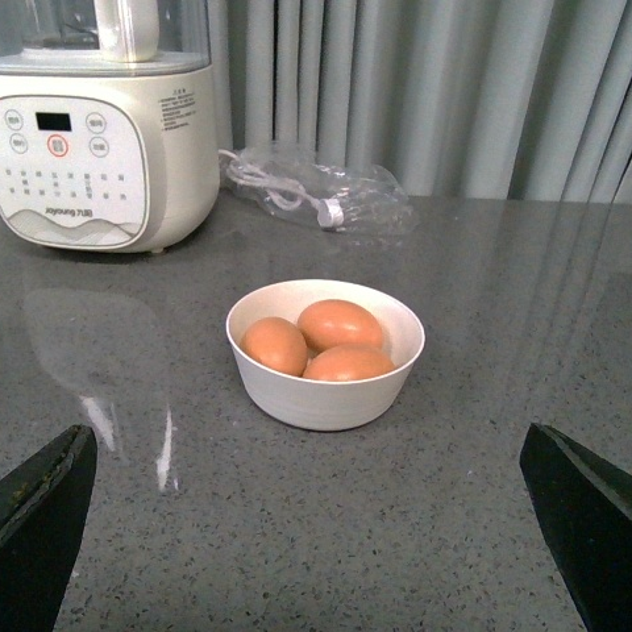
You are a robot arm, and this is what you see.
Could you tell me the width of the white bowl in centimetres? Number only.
10.6

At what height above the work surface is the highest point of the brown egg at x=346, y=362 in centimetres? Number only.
4.4

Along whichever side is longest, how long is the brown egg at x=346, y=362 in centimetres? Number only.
4.6

